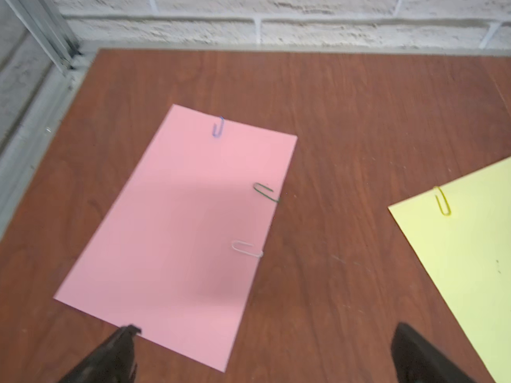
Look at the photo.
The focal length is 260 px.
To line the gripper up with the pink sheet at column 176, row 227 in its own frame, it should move 8.5 centimetres left and 5.9 centimetres down.
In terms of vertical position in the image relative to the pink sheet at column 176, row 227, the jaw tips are further down.
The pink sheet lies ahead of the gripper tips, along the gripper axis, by 14.5 centimetres.
